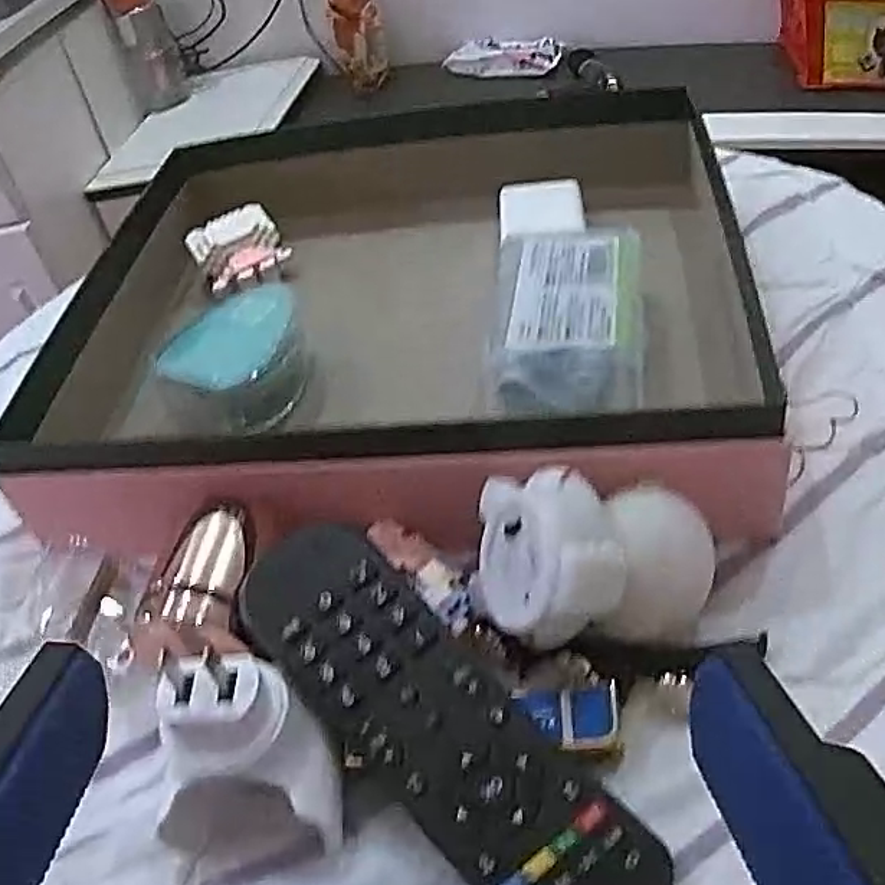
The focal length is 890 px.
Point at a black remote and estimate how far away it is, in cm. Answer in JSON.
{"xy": [566, 867], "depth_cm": 20.4}
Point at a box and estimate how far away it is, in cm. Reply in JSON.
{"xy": [845, 42], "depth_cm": 108.4}
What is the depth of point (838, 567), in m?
0.260
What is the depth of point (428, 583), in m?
0.270
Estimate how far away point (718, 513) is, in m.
0.272
